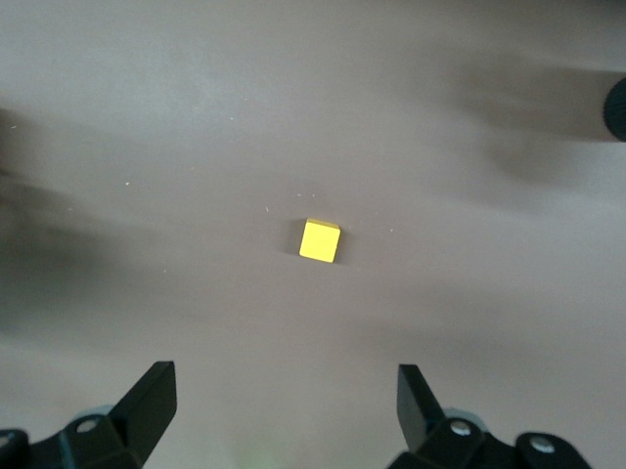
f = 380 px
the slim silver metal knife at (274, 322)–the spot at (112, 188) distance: Not visible
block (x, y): (320, 240)
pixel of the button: Can't see any button
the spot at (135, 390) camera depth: 12.5cm
